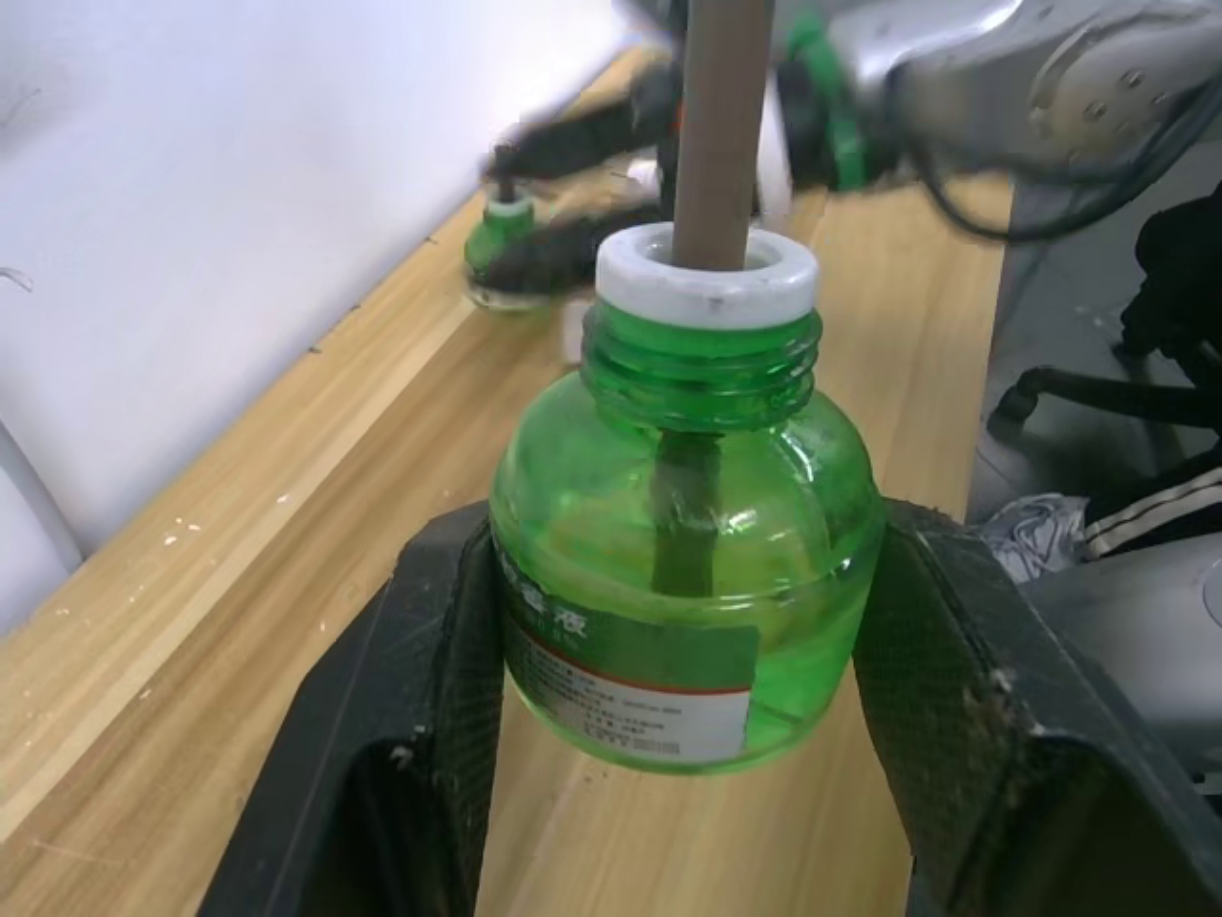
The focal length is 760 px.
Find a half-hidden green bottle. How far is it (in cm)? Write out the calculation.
Location: (690, 682)
Edge pixels: (627, 765), (753, 232)
Size in pixels = sqrt((753 - 627)^2 + (765 - 232)^2) = 548 px
Real size ≈ 5.6 cm
Depth = focal length * real size / size in pixels = 760 * 5.6 / 548 = 7.8 cm
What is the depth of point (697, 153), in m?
0.065
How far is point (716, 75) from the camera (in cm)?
6.1
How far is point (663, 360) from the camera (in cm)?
6.8
